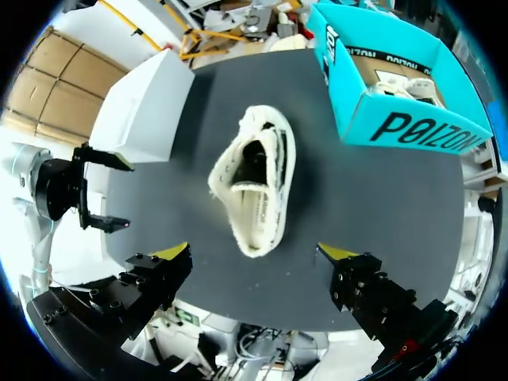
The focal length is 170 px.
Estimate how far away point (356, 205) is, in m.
0.25
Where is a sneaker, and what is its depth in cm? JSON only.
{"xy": [254, 182], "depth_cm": 23.1}
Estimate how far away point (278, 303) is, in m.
0.27
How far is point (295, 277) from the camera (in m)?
0.27
